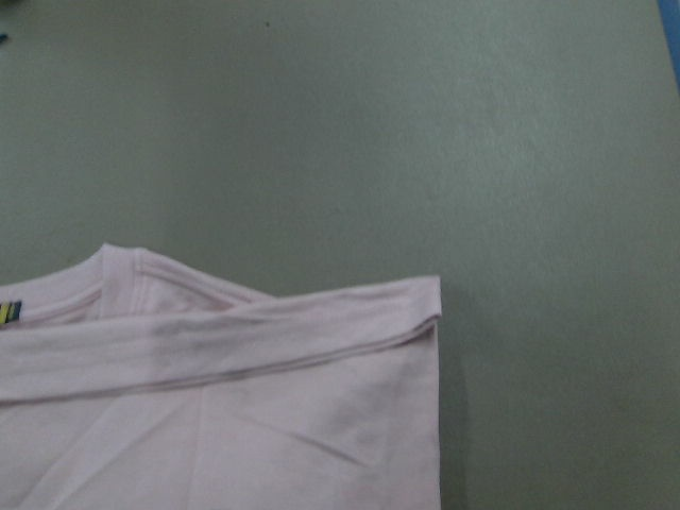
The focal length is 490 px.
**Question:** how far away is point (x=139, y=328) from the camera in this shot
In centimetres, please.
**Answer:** Maybe 25.2 centimeters.

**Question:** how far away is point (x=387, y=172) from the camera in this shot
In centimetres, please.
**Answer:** Maybe 25.4 centimeters.

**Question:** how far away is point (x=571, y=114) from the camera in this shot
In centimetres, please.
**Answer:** Maybe 24.6 centimeters.

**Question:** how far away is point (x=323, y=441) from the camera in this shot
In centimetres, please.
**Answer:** Maybe 22.2 centimeters.

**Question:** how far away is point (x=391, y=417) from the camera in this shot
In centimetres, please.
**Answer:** Maybe 22.2 centimeters.

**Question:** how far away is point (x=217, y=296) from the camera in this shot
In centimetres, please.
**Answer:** Maybe 25.0 centimeters.

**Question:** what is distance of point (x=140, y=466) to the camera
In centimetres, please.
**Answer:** Looks like 23.1 centimeters.

